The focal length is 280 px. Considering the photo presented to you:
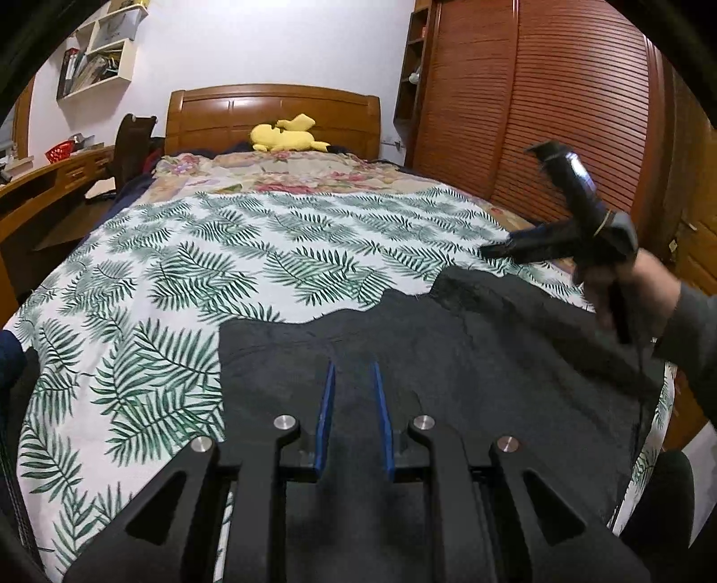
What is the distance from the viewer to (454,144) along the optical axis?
1.240 metres

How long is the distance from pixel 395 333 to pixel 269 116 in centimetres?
172.0

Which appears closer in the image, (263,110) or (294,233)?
(294,233)

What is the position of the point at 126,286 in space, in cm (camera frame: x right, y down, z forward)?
(-34.3, -1.8, 30.2)

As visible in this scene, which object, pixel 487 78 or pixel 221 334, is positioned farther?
pixel 487 78

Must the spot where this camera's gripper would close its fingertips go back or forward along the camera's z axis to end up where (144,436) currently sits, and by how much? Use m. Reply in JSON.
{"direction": "forward", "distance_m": 0.024}

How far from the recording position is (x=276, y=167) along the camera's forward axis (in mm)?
1224

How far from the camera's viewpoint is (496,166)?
1021 mm

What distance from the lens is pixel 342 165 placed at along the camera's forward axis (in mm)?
1341

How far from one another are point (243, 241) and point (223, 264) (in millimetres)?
100

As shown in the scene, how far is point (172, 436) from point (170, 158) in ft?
4.930

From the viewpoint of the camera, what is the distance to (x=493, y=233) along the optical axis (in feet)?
2.296

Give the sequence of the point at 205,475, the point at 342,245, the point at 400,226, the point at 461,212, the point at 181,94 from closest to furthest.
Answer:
the point at 205,475
the point at 342,245
the point at 400,226
the point at 461,212
the point at 181,94

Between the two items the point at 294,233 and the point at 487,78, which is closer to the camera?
the point at 294,233

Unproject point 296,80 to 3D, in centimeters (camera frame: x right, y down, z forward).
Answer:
(-40.1, -146.3, 138.4)

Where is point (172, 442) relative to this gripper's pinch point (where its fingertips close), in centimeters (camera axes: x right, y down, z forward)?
(-14.7, 8.0, 3.0)

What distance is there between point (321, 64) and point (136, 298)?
1.941 m

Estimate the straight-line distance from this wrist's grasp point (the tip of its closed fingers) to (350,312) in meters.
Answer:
0.175

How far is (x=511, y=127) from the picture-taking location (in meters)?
0.877

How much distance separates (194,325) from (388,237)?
431mm

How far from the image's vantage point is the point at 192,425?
0.180 m

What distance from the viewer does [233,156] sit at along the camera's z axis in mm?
1211

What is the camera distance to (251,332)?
0.834 ft

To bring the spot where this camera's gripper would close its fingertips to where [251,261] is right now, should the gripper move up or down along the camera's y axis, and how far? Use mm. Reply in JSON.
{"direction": "up", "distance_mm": 94}

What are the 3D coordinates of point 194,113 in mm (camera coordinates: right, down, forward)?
(-1003, -1139, 1189)

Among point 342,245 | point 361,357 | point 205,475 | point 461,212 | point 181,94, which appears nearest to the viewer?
point 205,475

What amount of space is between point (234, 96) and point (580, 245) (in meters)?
1.890
